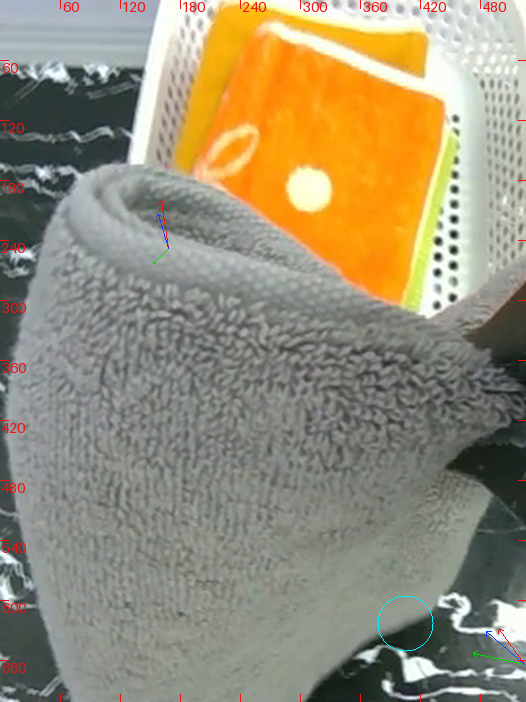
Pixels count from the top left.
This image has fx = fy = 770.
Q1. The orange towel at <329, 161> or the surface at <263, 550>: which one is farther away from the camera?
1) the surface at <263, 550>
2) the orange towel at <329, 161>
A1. 2) the orange towel at <329, 161>

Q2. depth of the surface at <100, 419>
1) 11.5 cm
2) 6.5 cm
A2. 1) 11.5 cm

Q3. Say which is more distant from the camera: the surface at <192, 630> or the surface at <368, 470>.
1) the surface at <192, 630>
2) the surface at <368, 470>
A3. 1) the surface at <192, 630>

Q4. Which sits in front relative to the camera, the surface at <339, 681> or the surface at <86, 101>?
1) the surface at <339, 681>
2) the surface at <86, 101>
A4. 1) the surface at <339, 681>

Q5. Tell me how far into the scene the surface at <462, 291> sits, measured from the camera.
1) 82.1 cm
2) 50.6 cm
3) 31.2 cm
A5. 2) 50.6 cm

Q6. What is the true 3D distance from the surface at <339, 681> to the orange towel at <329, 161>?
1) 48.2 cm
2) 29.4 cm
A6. 2) 29.4 cm

